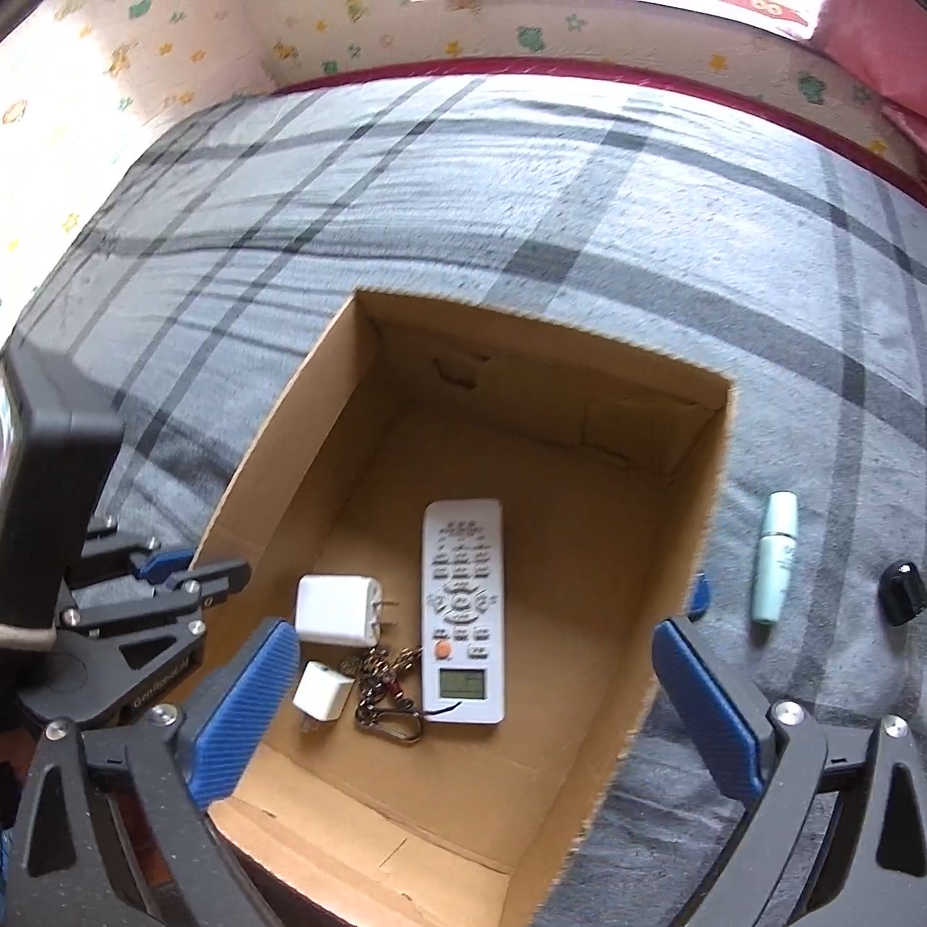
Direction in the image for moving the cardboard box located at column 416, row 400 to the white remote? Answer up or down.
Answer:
down
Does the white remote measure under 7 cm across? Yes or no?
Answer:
Yes.
